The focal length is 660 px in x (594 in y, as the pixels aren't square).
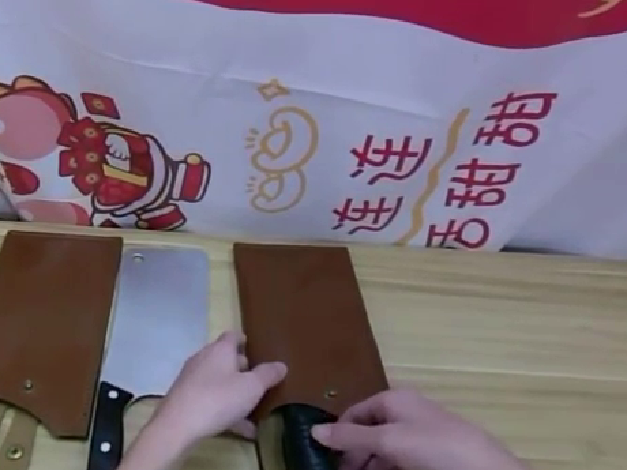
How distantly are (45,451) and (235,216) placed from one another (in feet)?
0.97

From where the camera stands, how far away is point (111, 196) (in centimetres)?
66.3

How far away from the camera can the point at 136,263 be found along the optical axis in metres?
0.64

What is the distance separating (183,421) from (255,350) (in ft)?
0.60

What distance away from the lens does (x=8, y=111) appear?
0.54 meters

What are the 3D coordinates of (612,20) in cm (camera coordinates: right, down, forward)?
(22.8, -18.6, 54.2)

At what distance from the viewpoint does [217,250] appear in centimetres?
67.4

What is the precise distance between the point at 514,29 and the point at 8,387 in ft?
1.69

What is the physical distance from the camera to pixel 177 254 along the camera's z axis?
0.66 m

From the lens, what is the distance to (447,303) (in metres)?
0.68

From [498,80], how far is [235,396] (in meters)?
0.35

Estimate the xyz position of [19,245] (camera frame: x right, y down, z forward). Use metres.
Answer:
(-0.326, 0.016, 0.690)

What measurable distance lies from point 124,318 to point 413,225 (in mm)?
313

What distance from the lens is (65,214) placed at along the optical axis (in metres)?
0.66

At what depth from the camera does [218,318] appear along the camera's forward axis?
615 millimetres

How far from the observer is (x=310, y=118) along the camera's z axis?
1.885ft

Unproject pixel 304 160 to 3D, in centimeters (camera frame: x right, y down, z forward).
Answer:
(-0.9, -7.6, 61.3)
